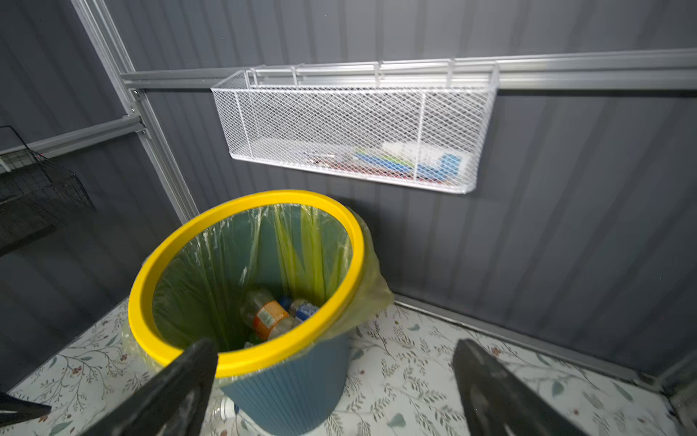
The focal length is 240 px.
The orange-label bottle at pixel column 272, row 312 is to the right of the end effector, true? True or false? False.
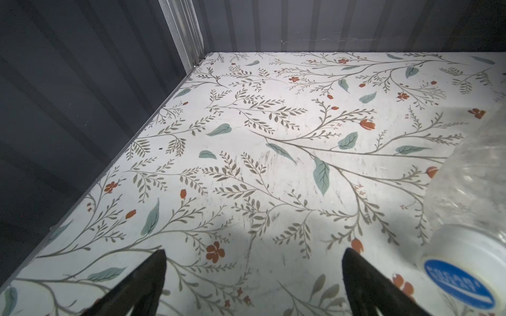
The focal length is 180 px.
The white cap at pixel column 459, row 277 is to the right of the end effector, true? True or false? True.
